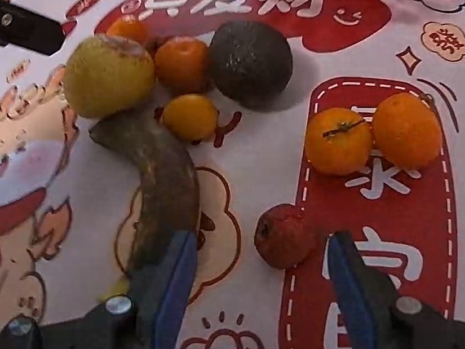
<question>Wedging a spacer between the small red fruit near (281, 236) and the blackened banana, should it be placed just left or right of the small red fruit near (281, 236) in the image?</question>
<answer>left</answer>
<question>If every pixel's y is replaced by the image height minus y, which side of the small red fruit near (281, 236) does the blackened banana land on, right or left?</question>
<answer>left</answer>
